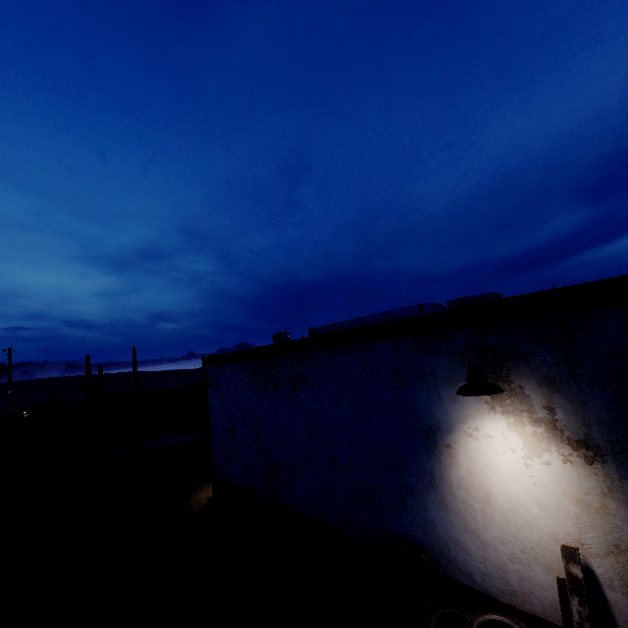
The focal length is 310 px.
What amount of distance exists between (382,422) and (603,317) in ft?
9.87

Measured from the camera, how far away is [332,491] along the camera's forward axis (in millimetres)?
5656

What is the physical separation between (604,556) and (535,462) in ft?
2.94

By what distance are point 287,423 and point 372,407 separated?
91.7 inches

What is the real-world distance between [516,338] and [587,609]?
259cm

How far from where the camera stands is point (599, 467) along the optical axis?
9.89 ft

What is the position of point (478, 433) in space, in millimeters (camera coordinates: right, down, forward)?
(1997, 1448, 3814)

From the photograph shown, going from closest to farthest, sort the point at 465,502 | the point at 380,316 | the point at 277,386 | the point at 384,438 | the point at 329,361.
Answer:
the point at 465,502 < the point at 384,438 < the point at 329,361 < the point at 277,386 < the point at 380,316

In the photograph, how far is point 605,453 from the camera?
2.98 meters

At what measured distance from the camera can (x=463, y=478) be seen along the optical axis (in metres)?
3.95

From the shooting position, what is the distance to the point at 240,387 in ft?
26.3

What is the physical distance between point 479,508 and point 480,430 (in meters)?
0.96

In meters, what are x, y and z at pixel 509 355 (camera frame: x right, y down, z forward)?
(2.22, 0.47, 3.56)

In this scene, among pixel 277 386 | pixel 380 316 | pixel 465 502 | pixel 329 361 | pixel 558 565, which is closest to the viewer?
pixel 558 565

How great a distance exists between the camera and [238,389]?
8094mm

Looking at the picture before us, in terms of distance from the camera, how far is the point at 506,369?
358cm

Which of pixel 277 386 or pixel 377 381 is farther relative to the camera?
pixel 277 386

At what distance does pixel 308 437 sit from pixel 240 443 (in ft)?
9.12

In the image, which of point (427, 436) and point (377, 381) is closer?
point (427, 436)

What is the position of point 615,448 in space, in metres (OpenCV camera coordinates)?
(2.81, 1.26, 2.93)

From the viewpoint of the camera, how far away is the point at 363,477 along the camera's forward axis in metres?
5.12

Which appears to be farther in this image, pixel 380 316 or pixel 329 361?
pixel 380 316

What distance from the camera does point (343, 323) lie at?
9.52 metres
